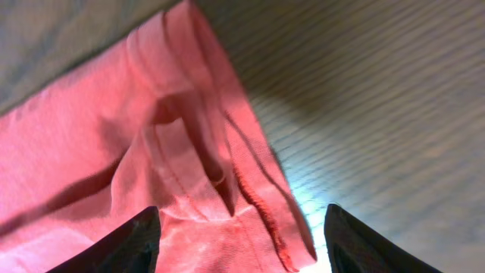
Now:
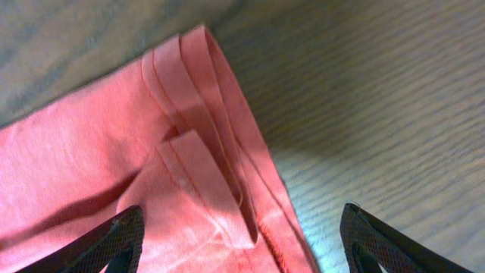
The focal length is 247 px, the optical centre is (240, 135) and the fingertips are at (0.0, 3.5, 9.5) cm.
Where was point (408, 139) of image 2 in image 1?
[412, 88]
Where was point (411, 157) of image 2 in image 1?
[415, 106]
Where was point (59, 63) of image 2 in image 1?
[49, 30]
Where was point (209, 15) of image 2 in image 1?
out of view
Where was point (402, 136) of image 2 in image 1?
[405, 84]
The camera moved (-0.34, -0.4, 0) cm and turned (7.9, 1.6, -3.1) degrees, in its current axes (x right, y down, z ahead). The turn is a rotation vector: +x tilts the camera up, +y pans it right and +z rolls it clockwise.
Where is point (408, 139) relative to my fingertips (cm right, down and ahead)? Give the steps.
Same point in image 1: (412, 88)
Lens distortion: small
Without the rotation = (412, 88) rotated by (-7.9, -1.6, 3.1) degrees = (401, 132)
Parallax in x = 401 - 408 = -7 px, too small to triangulate
Depth by eye ~ 12.3 cm
Right of the camera = (x - centre x) * depth / focal length = (408 - 240) * 12.3 / 247 = 8.4 cm
Down from the camera = (y - centre y) * depth / focal length = (139 - 135) * 12.3 / 247 = 0.2 cm
From the fingertips = (right, down, depth) - fingertips = (8.4, 0.2, 12.3) - (0.0, 3.5, 9.5) = (8.4, -3.3, 2.8) cm
Between the fingers? no
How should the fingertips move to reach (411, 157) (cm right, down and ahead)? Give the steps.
Same point in image 1: (415, 106)
Lens distortion: small
Without the rotation = (415, 106) rotated by (-7.9, -1.6, 3.1) degrees = (405, 149)
Parallax in y = 149 - 157 = -8 px, too small to triangulate
Depth by eye ~ 12.4 cm
Right of the camera = (x - centre x) * depth / focal length = (411 - 240) * 12.4 / 247 = 8.6 cm
Down from the camera = (y - centre y) * depth / focal length = (157 - 135) * 12.4 / 247 = 1.1 cm
From the fingertips = (right, down, depth) - fingertips = (8.6, 1.1, 12.4) - (0.0, 3.5, 9.5) = (8.6, -2.4, 2.9) cm
Between the fingers? no
